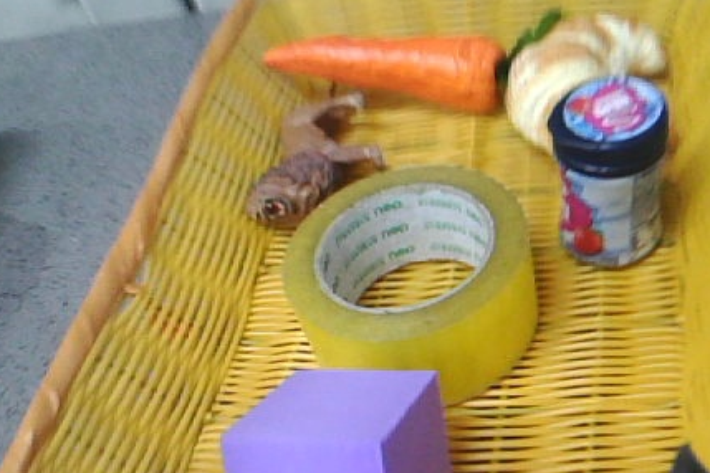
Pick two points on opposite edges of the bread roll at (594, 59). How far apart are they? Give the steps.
Actual size ≈ 8.7 cm
Endpoints: (510, 119), (643, 25)
Size in the image = √((643 − 510)² + (119 − 25)²) = 163 px
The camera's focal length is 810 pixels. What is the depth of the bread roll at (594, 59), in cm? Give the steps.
Distance from the camera = focal length × actual size / size in the image = 810 × 8.7 / 163 = 43.2 cm
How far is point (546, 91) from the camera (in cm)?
41.1
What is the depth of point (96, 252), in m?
0.48
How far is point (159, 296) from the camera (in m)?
0.39
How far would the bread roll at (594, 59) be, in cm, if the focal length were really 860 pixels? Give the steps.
Distance from the camera = focal length × actual size / size in the image = 860 × 8.7 / 163 = 45.9 cm
